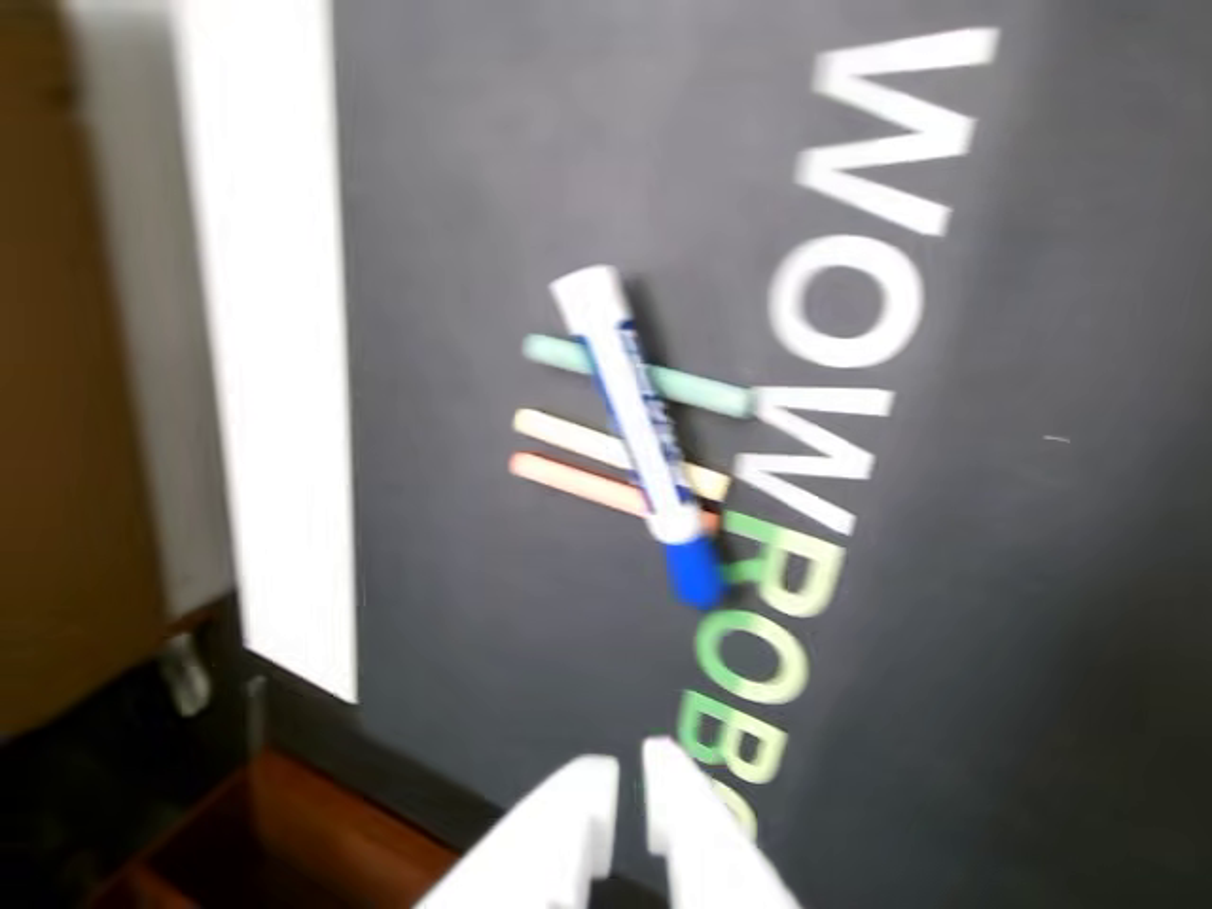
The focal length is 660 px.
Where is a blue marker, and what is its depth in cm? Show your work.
Position in the image: (642, 432)
Opposite edges: (580, 270), (713, 604)
Size in pixels = sqrt((713 - 580)**2 + (604 - 270)**2) = 360 px
Physical size ~ 11.9 cm
Depth = focal length * physical size / size in pixels = 660 * 11.9 / 360 = 21.8 cm
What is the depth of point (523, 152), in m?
0.222
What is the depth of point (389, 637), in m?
0.333
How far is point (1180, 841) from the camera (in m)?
0.207
